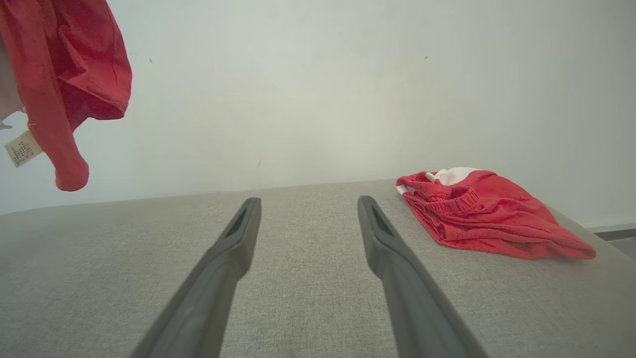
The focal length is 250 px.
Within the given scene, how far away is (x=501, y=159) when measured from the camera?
59.9 cm

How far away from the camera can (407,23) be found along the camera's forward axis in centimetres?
49.2

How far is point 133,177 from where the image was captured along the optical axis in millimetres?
610

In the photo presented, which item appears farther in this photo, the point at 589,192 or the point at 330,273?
the point at 589,192

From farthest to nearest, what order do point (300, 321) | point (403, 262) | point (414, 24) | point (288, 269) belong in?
point (414, 24) → point (288, 269) → point (300, 321) → point (403, 262)

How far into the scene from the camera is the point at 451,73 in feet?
1.73

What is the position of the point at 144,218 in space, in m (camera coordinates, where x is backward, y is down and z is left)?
(-0.369, 0.033, 0.269)

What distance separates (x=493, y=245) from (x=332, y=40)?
1.571 ft

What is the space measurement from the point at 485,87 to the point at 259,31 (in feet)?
1.66

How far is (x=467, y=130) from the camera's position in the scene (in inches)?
22.52

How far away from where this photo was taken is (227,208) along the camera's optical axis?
0.38m

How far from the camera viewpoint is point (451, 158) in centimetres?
59.7

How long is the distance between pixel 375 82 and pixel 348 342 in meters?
0.52

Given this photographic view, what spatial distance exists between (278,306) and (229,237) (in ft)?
0.50

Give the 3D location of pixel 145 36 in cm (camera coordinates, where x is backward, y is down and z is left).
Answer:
(-49.0, -33.8, 36.3)

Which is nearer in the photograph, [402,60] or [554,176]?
[402,60]

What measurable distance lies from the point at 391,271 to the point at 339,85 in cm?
53.1

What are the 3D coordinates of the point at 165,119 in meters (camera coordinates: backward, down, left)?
(-0.555, -0.181, 0.356)

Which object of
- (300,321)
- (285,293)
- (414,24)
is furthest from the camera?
(414,24)

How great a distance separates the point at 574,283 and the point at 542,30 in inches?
22.63

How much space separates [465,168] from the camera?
350mm

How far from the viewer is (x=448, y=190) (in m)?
0.28

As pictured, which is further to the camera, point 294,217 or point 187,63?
point 187,63
